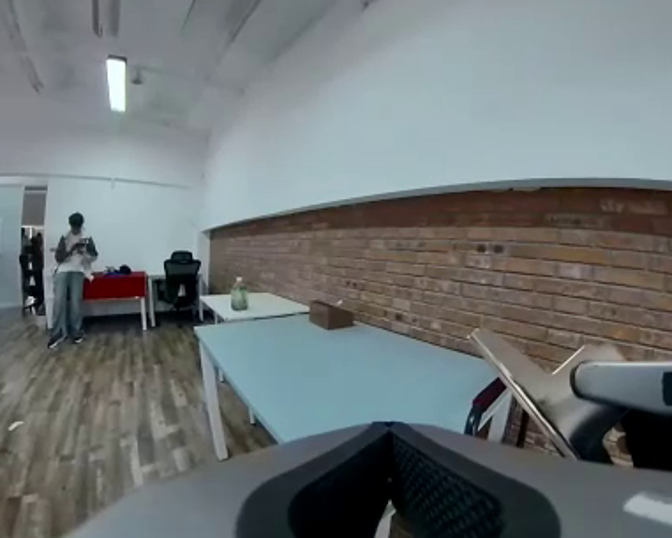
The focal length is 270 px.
[request] How far away from the viewer does the tilted thin slab at (519, 388) sit? No need to be exact.
[reply] 6 in
[request] Estimate the camera's range to the surface at (249, 164). No need to be exact.
[reply] 99 in
[request] Depth of the surface at (604, 251) from the viewer? No need to be exact.
[reply] 23 in
[request] Determine whether the surface at (267, 240) is located at a distance greater than 200 in from the camera. (yes/no)
[reply] No
[request] Looking at this photo, what's the depth of the surface at (175, 353)? No need to be exact.
[reply] 105 in
[request] Tell me if the surface at (498, 314) is farther away than the surface at (390, 201). (yes/no)
[reply] No
[request] So how far away from us is the surface at (591, 189) in this picture? No need to be exact.
[reply] 24 in
